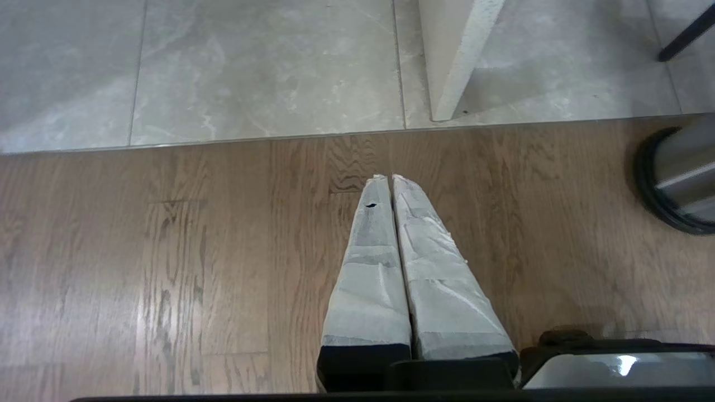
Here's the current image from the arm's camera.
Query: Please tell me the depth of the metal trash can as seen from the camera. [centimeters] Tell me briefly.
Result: Along the camera's viewing axis, the metal trash can is 67cm out.
